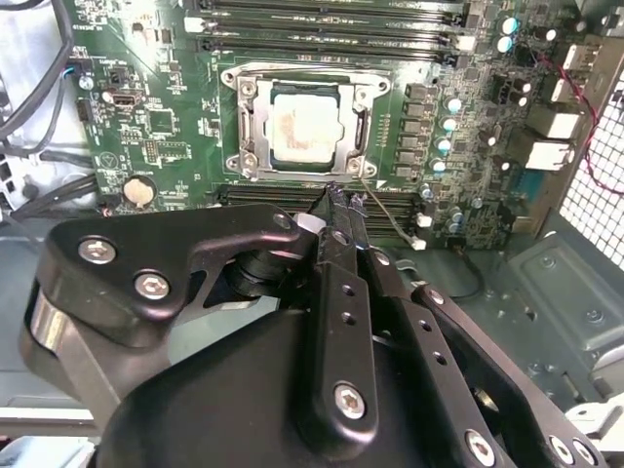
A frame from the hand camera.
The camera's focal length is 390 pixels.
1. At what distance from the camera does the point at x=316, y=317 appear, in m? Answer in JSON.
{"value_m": 0.081}
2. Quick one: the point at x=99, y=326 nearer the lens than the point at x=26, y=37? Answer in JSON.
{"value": true}
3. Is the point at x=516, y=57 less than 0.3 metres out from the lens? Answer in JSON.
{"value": true}
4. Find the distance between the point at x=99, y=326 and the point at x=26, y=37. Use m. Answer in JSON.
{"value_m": 0.254}
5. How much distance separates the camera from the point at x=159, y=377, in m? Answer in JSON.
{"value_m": 0.061}
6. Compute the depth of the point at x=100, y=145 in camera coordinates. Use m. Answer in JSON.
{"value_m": 0.255}
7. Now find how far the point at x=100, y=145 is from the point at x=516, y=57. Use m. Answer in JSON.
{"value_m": 0.267}
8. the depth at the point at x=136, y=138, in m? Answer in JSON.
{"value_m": 0.254}
